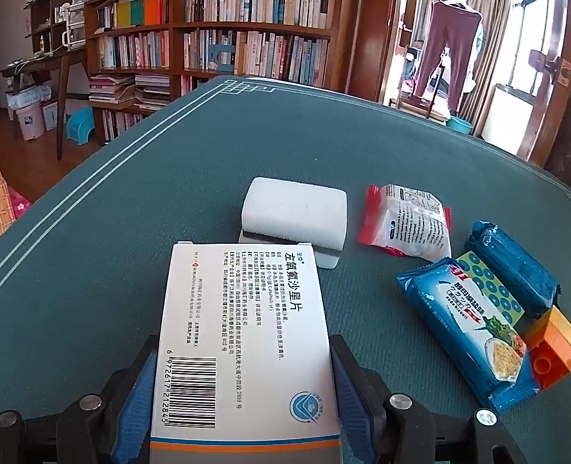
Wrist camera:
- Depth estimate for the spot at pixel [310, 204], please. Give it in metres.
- 0.180 m
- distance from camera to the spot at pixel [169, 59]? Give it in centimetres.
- 130.4 cm
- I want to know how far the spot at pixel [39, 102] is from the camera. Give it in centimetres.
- 188.9 cm
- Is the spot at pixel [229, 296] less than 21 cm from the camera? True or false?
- true
